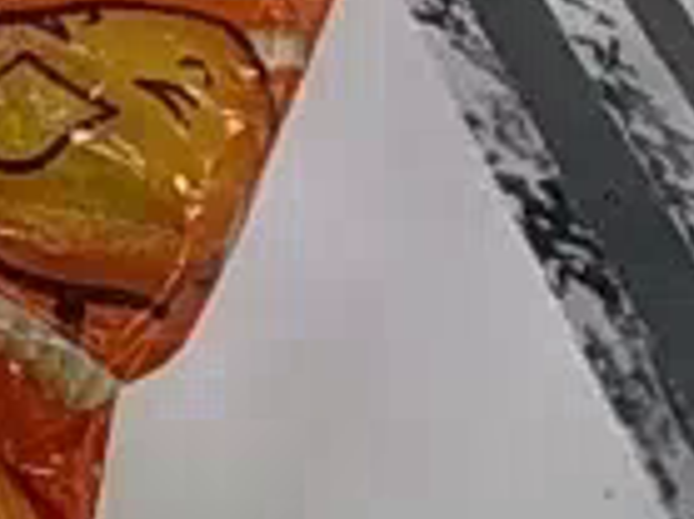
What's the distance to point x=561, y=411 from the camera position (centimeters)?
48.1 cm
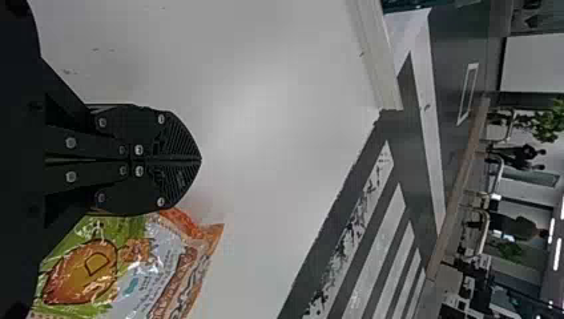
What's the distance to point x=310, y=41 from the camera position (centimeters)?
37.7 cm
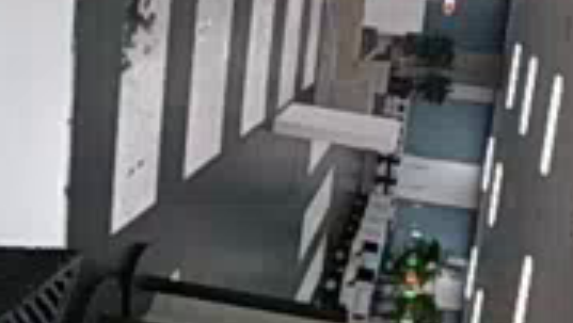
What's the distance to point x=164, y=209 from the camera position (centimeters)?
319.6 cm
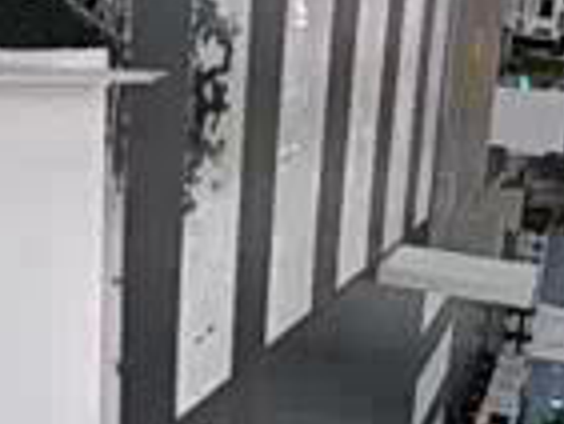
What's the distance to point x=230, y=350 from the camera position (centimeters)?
297.7 cm
